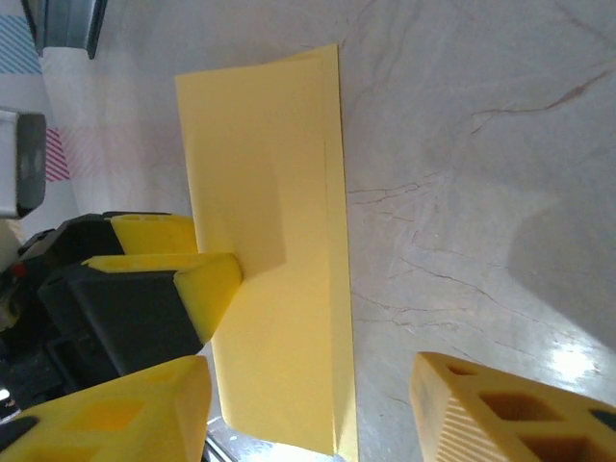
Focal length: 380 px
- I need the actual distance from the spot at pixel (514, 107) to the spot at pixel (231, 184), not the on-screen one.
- Approximately 0.121 m
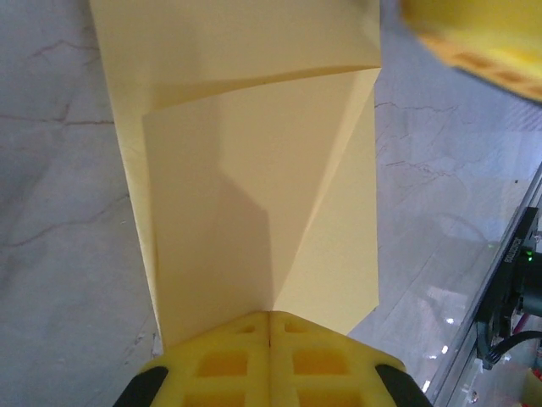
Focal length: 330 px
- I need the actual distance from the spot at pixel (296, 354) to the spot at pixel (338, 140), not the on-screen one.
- Approximately 0.067 m
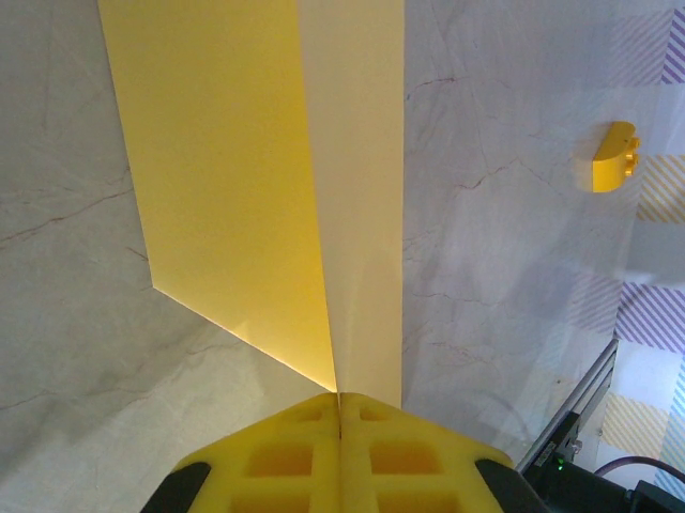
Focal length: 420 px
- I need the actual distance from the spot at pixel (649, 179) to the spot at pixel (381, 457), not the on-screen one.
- Approximately 0.658 m
